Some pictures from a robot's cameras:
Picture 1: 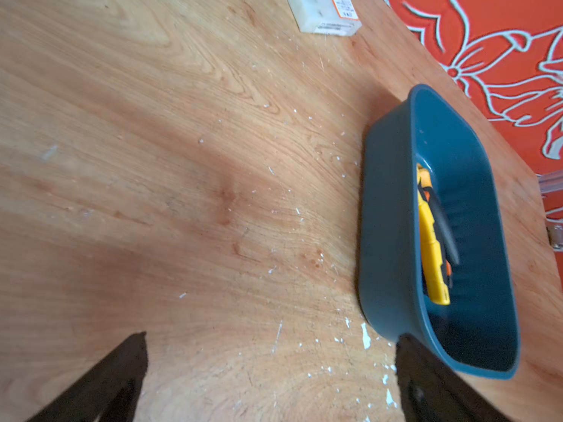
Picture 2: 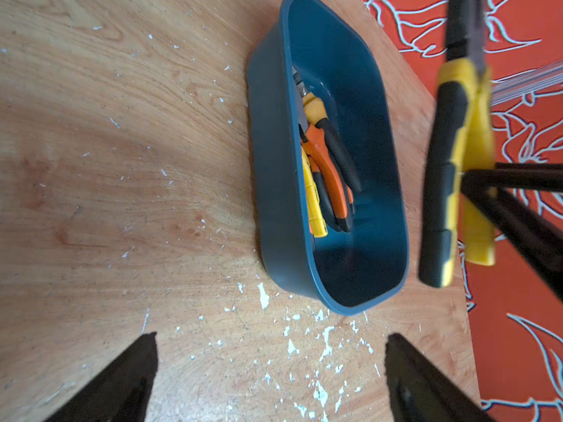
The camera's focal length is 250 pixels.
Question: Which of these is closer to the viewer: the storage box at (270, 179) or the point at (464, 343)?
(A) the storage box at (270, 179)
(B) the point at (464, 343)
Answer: (A) the storage box at (270, 179)

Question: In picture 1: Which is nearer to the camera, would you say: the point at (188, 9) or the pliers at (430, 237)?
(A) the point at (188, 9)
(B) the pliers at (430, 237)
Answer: (A) the point at (188, 9)

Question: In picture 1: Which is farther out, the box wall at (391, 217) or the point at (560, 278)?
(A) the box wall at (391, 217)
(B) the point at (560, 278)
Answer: (B) the point at (560, 278)

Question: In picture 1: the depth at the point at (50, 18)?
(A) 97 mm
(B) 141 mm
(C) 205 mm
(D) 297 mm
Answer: (B) 141 mm

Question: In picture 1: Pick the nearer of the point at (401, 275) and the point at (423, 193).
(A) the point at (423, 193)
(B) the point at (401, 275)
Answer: (B) the point at (401, 275)

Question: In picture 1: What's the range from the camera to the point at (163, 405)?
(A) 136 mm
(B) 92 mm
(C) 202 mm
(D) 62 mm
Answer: (A) 136 mm

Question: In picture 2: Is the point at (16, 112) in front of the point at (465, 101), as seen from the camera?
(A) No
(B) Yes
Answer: (B) Yes

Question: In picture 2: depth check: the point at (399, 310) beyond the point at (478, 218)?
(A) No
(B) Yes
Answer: (B) Yes

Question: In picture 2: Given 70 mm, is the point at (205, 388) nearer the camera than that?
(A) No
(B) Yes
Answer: (A) No

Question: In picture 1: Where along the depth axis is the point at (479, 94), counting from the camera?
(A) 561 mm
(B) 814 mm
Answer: (A) 561 mm

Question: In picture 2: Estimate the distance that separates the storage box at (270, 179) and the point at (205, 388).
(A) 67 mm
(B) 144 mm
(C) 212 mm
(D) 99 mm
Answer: (B) 144 mm

